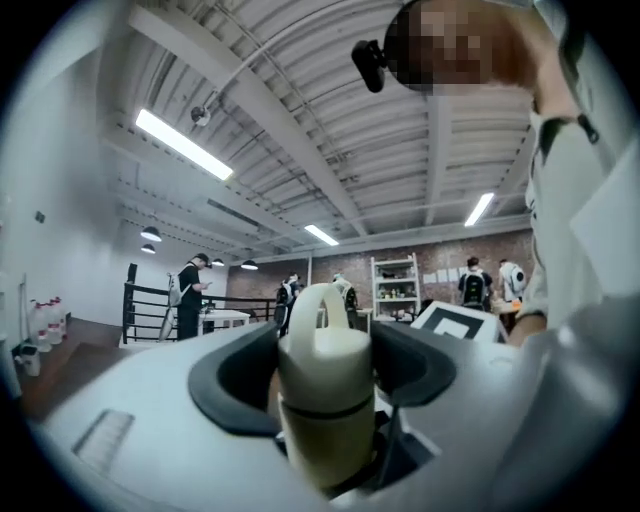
### what's the real distance the point at x=264, y=263 to the point at x=349, y=246
Give it in m. Just the number.
3.4

### Checking: how far is the point at x=346, y=244 from my camera right now? Give it in m. Just the number.
4.5

### From where this photo was taken, how far away is the point at x=261, y=152? Give it in m. Just the number.
1.8

### Is it the case that the point at x=437, y=139 is closer to the camera than the point at x=349, y=246?
Yes.

### Guess how far the point at x=308, y=237 is from the lens. Give it in m. Just the number.
4.4

### Camera-to-point at x=264, y=263 range? Give it in m. Just the number.
5.7

